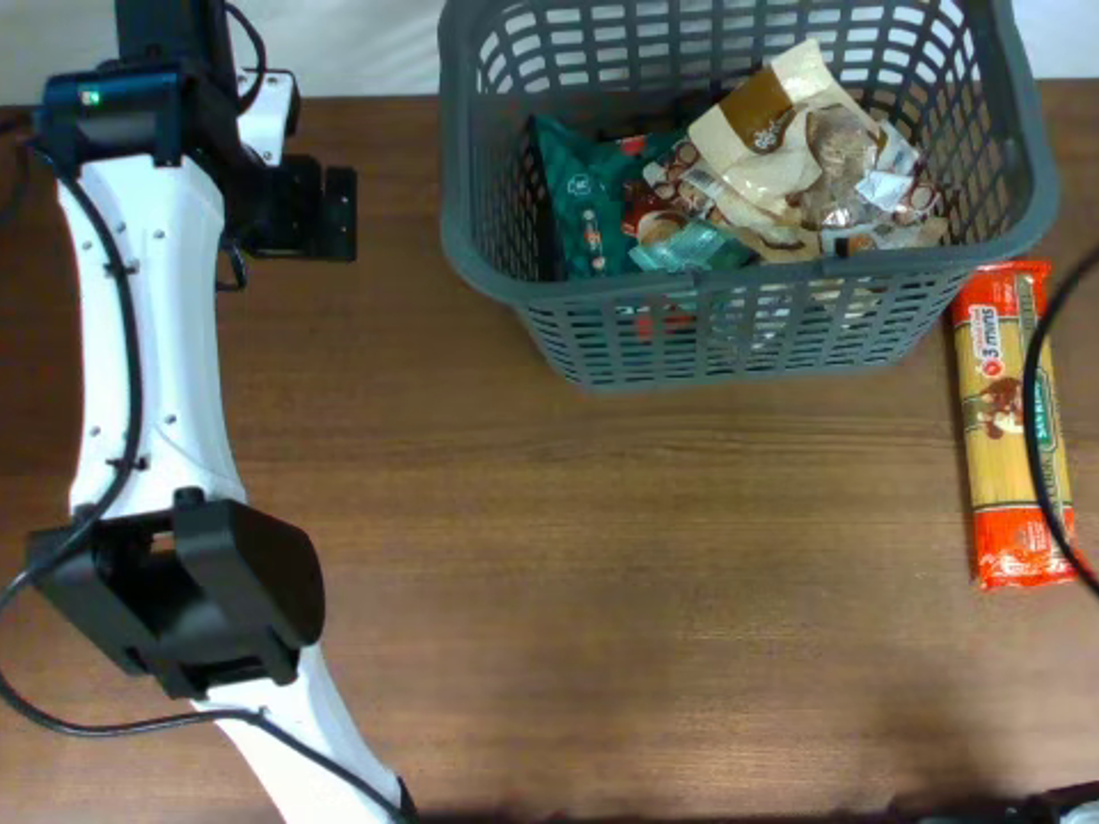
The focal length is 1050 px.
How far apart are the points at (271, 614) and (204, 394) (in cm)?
11.1
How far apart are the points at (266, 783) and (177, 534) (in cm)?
21.7
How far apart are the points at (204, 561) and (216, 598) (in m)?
0.03
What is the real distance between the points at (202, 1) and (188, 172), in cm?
15.7
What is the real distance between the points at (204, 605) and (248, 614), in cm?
2.8
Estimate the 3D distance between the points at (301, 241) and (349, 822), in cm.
37.6
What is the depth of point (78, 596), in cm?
46.9
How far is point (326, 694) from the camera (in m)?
0.61
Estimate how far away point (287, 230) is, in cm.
70.2
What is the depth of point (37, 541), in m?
0.46
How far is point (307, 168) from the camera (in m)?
0.71
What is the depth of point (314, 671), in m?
0.59
